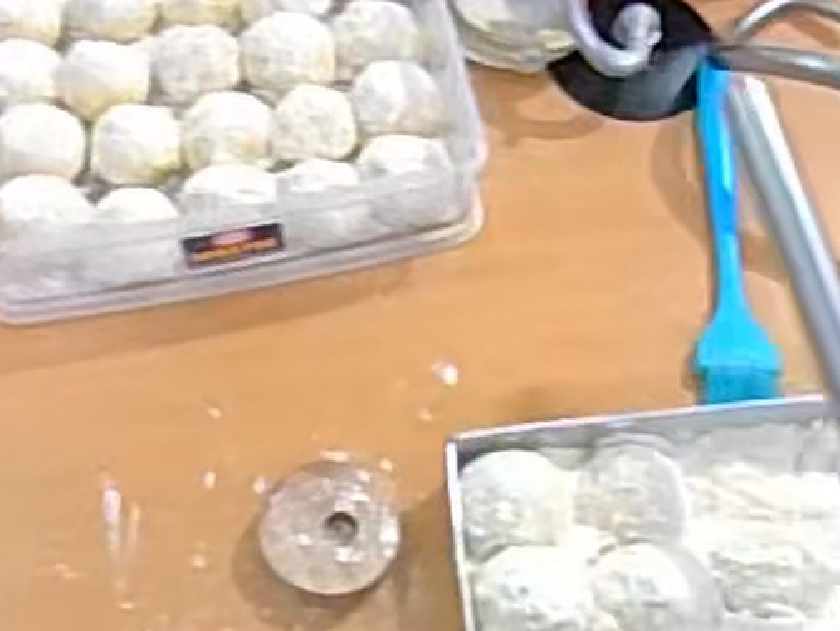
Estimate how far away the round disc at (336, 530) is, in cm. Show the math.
Edges: (256, 529), (401, 529)
Physical size: about 7.2 cm
Apparent size = 401 - 256 = 145 px
Focal length: about 1320 px
Depth = focal length * physical size / apparent size = 1320 * 7.2 / 145 = 65.5 cm
